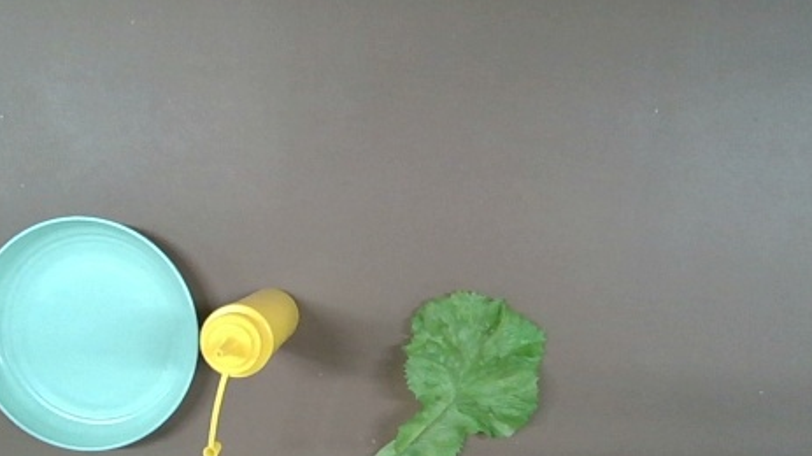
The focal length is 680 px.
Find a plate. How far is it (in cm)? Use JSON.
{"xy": [83, 327], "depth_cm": 58.3}
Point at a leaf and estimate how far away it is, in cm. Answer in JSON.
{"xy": [474, 349], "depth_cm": 55.5}
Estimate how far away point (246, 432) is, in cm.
58.7
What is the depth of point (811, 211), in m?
0.535
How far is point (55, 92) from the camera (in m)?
0.574
